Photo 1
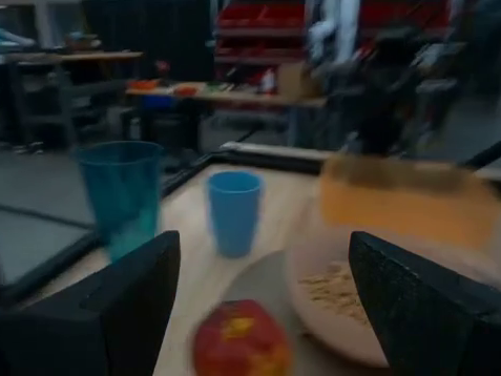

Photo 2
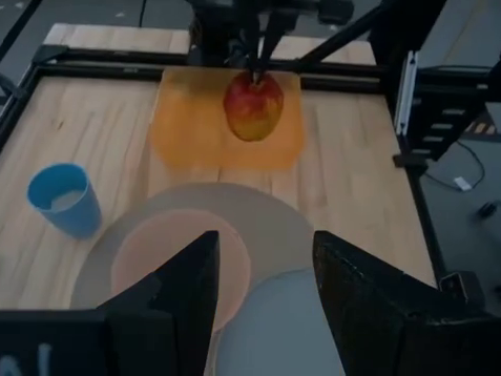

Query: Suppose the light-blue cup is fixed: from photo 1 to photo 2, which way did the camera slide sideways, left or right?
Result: Right.
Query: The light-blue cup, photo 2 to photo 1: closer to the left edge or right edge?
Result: Right edge.
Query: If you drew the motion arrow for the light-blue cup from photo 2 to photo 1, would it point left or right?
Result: Right.
